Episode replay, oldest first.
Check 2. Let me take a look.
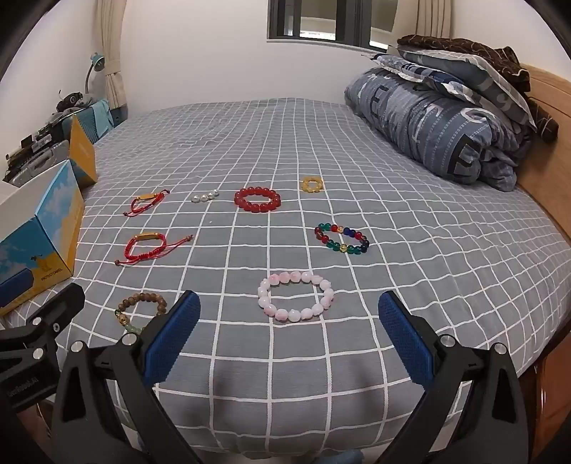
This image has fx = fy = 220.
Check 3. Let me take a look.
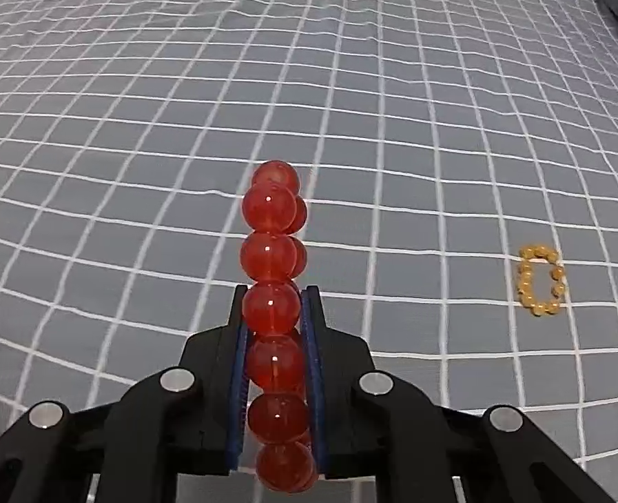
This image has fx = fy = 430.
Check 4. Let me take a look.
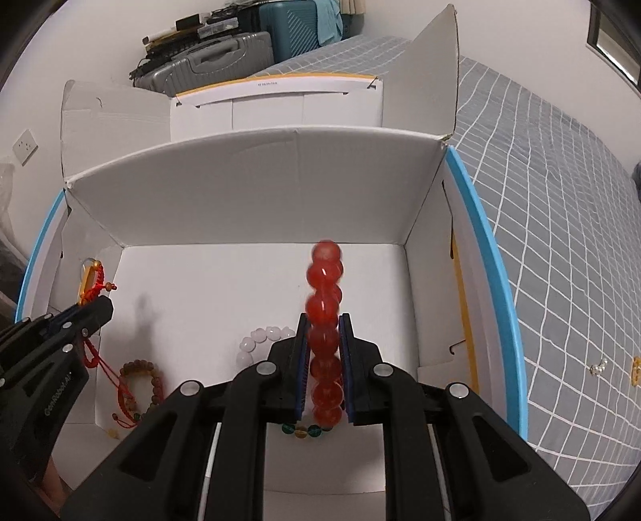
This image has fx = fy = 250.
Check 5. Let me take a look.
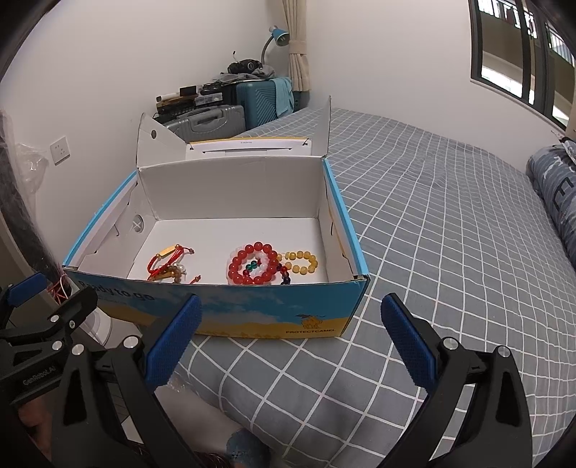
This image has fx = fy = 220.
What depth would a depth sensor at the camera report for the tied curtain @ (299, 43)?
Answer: 0.949m.
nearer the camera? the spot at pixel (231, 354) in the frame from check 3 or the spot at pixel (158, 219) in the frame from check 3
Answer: The spot at pixel (231, 354) in the frame from check 3.
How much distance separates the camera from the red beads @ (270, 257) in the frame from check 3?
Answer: 0.101m.
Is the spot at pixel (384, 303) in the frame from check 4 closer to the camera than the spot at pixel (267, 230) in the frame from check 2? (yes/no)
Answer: Yes.
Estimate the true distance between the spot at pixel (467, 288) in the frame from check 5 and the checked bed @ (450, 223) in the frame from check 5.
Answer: 0.208m.
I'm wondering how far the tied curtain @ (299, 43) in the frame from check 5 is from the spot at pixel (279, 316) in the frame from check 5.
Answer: 1.419m.
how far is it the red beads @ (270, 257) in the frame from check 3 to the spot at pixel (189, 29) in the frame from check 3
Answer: 0.458m.
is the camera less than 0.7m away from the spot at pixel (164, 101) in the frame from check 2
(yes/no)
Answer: No.
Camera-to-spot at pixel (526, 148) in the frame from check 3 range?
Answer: 0.358m.
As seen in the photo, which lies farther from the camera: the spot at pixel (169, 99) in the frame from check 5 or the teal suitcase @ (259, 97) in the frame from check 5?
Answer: The teal suitcase @ (259, 97) in the frame from check 5.
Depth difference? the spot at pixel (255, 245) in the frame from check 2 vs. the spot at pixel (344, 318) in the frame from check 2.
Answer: 0.079m.
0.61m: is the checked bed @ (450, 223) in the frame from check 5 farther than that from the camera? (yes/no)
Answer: No.
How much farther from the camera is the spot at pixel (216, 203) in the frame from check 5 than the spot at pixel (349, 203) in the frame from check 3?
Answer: 0.072m.
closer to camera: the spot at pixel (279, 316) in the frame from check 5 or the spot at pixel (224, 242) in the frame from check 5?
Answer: The spot at pixel (279, 316) in the frame from check 5.
